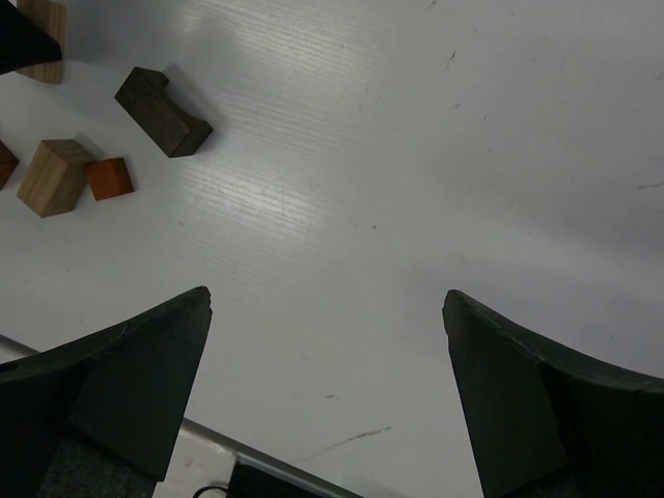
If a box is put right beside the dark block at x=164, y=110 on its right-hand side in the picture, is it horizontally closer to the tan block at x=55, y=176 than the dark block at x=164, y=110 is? No.
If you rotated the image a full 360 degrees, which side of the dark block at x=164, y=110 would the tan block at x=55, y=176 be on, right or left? Left.
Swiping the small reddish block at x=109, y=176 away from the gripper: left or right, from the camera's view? Left.
